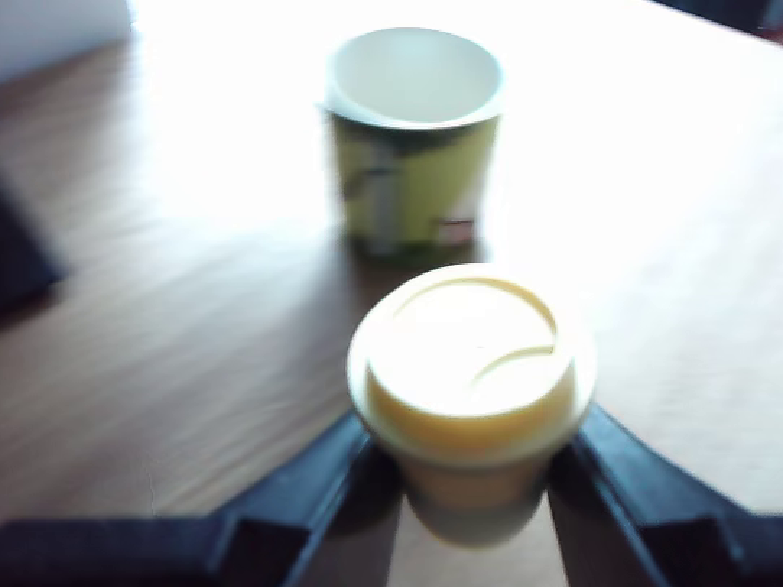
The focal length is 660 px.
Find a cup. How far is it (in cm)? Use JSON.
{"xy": [413, 139], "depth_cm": 23.9}
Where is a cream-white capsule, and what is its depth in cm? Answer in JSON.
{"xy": [473, 386], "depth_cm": 8.8}
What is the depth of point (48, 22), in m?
0.411
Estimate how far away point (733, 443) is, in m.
0.236
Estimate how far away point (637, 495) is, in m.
0.083
